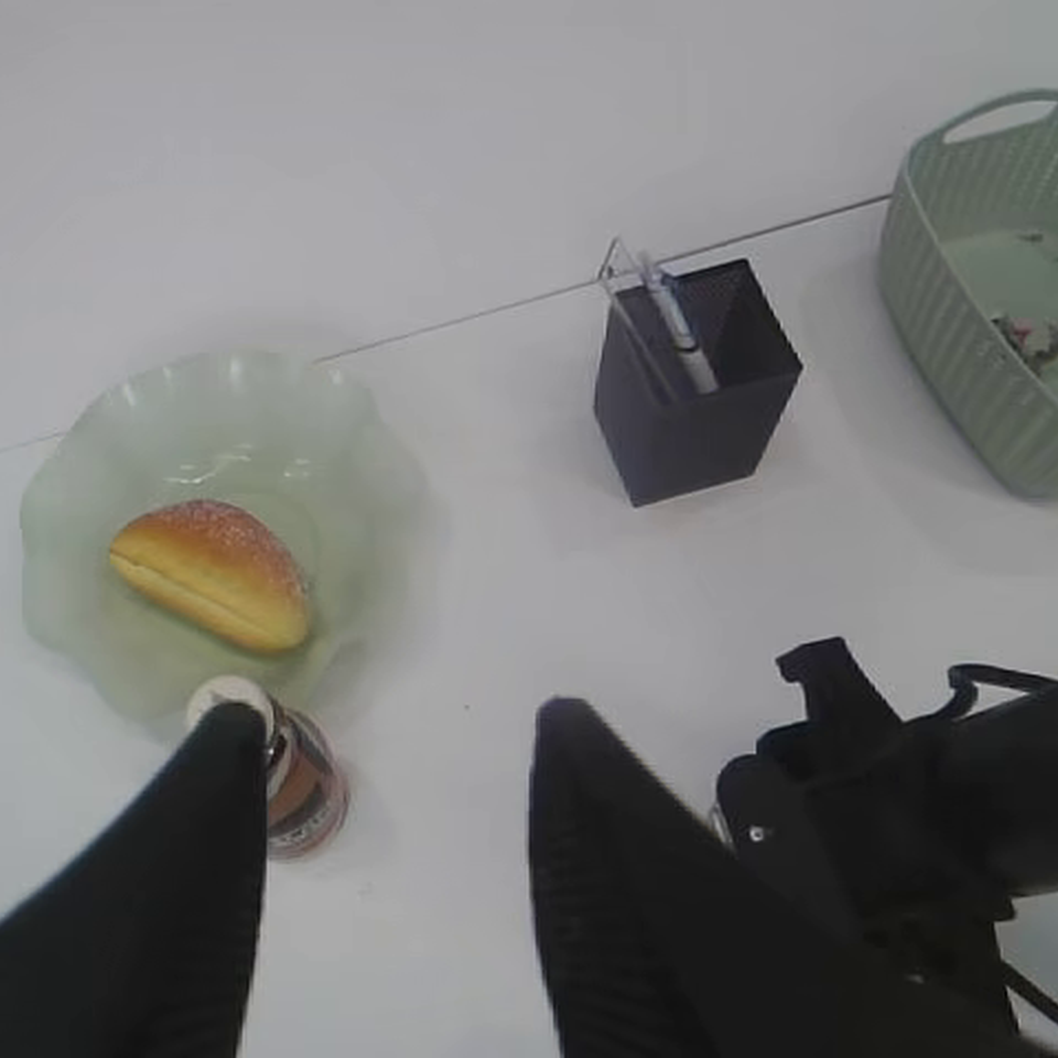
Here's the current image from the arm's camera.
1. Next, the distance between the coffee bottle at (303, 796) and the black pen holder at (704, 406). [cm] Leave out the unit.
26.2
2. the bread how wide
[cm] Leave out the unit.
6.2
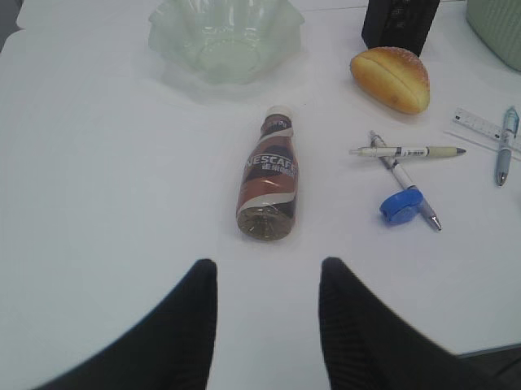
3. the coffee bottle how wide
[cm] Leave out the unit.
5.6
